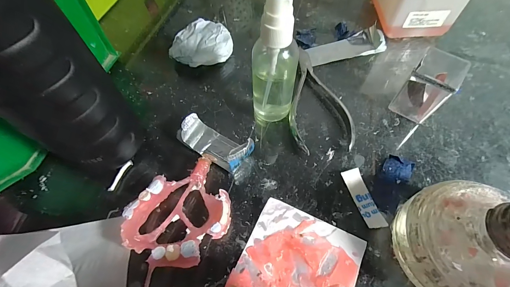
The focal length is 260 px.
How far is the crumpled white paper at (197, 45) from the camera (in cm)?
27.6
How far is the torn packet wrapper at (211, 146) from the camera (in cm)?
21.6
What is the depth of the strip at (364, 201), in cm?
19.9
